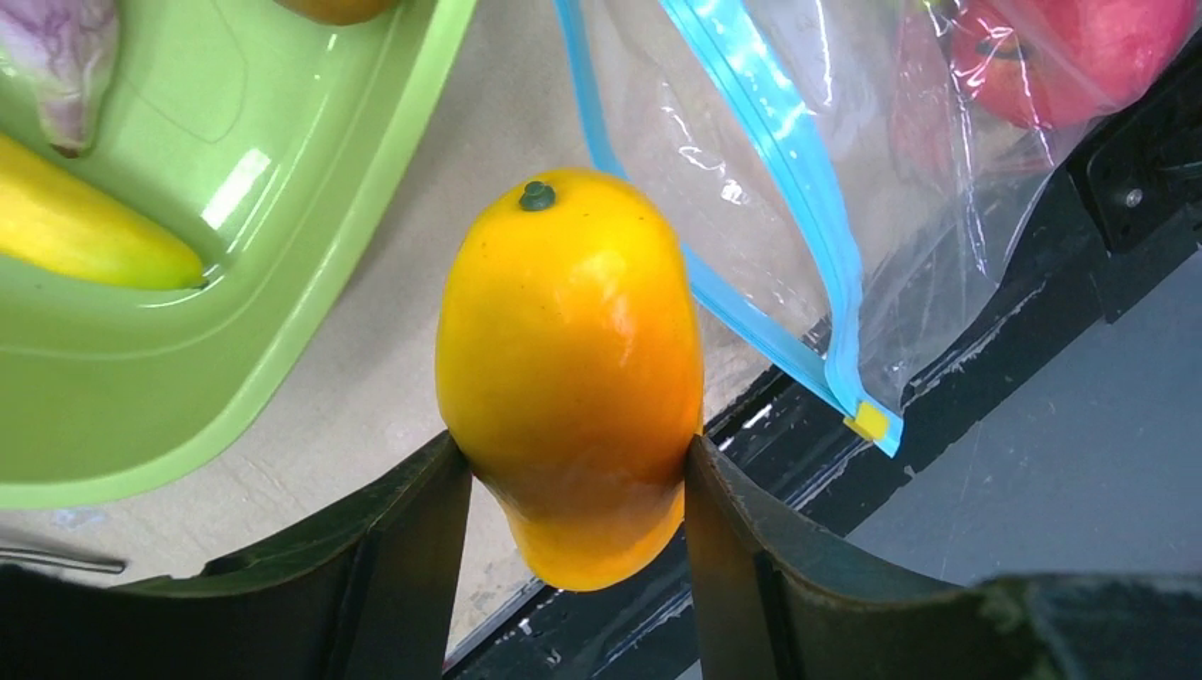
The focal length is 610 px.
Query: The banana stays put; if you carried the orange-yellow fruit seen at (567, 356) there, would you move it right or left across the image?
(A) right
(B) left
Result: B
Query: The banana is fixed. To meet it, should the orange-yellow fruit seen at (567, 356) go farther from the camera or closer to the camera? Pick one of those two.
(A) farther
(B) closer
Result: A
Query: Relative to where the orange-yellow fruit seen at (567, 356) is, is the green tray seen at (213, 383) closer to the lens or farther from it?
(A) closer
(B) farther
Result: B
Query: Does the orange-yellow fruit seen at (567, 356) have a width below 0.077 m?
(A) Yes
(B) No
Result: A
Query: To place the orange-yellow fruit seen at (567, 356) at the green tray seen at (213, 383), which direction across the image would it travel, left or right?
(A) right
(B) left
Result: B
